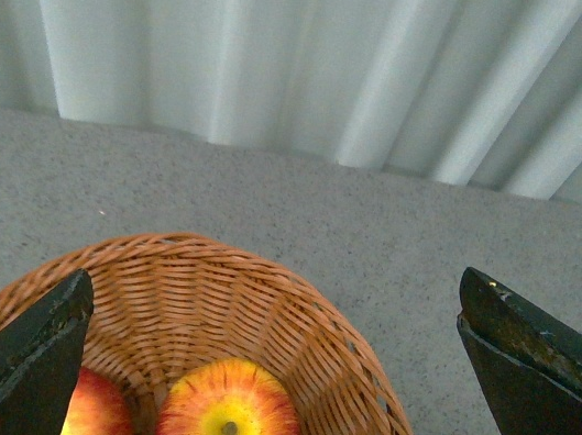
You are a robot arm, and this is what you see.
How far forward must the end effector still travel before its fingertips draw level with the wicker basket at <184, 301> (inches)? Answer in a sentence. Measured along the approach axis, the fingertips are short of the wicker basket at <184, 301> by 5.0 in.
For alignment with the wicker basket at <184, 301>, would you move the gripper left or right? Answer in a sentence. With the gripper as reference, the wicker basket at <184, 301> sits to the left.
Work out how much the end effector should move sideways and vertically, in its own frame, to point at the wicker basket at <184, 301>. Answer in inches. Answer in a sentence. Aligning the claw with the wicker basket at <184, 301> in the gripper frame takes 1.5 in to the left and 5.4 in down.
